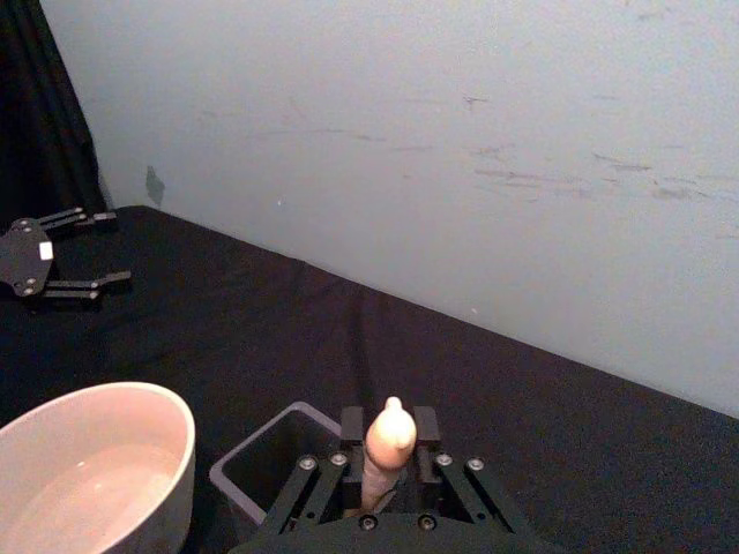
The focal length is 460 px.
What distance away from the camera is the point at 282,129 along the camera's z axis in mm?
538

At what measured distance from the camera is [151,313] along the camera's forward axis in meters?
0.514

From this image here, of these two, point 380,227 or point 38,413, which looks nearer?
point 38,413

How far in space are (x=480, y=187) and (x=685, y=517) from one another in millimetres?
281

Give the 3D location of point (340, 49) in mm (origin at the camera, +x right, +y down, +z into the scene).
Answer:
(-26, -223, 441)

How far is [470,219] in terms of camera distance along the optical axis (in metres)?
0.429

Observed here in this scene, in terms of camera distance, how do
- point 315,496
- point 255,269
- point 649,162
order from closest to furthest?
point 315,496 < point 649,162 < point 255,269

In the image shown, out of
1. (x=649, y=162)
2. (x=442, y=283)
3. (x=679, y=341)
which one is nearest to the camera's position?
(x=649, y=162)

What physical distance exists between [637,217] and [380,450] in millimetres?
295

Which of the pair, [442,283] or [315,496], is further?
[442,283]

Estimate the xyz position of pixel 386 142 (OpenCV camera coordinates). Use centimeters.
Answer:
(1.9, -13.4, 45.3)

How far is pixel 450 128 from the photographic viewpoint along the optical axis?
0.403 m

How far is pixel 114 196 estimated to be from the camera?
36.24 inches

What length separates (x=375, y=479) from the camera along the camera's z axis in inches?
5.89

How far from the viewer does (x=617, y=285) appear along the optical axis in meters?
0.370

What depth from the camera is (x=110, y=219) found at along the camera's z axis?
15.73 inches

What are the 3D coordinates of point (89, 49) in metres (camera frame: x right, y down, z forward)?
(-0.455, -0.375, 0.738)

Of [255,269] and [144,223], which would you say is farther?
[144,223]

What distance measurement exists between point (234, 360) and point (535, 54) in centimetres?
36.3

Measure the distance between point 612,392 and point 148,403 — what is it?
1.171 ft

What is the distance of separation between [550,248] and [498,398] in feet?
0.446

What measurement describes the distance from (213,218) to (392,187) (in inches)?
14.41

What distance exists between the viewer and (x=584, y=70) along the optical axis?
320mm
